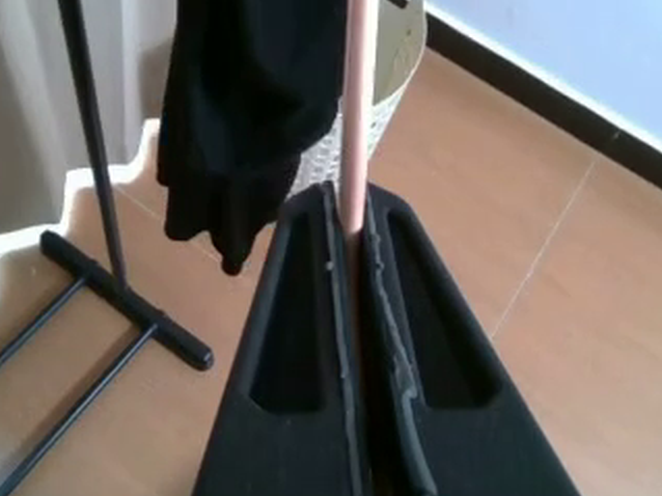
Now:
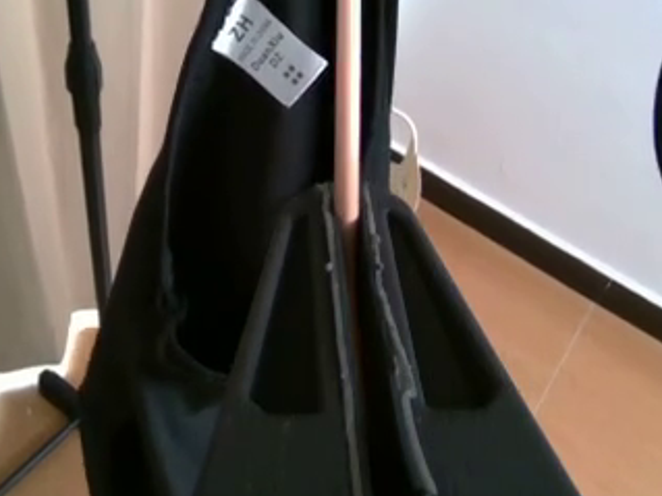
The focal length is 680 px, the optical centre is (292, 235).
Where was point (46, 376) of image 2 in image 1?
[47, 237]
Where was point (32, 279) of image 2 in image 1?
[23, 139]
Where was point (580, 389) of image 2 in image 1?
[581, 239]
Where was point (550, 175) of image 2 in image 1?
[564, 18]
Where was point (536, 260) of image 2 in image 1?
[543, 110]
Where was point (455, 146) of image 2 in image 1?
out of view
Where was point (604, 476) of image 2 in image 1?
[600, 322]
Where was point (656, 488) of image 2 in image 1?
[650, 333]
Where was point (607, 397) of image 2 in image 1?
[607, 247]
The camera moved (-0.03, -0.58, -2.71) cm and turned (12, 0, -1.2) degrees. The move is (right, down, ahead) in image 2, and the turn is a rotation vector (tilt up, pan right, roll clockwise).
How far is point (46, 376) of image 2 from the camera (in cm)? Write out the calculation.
Same point in image 1: (47, 237)
Lens distortion: small
Corrected for the turn = (47, 237) rotated by (-12, 0, 1.2) degrees = (40, 376)
Disparity in x = 40 - 46 = -6 px, too small to triangulate
Depth ≈ 125.2 cm
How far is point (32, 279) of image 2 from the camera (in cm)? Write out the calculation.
Same point in image 1: (23, 139)
Lens distortion: small
Corrected for the turn = (23, 139) rotated by (-12, 0, 1.2) degrees = (26, 277)
Disparity in x = 26 - 32 = -6 px, too small to triangulate
Depth ≈ 109.4 cm
